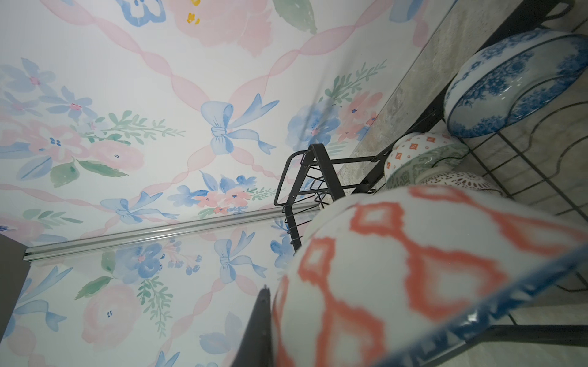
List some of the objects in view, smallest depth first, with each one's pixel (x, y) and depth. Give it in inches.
- brown patterned bowl: [464, 180]; 10.3 in
- orange patterned bowl: [416, 154]; 11.4 in

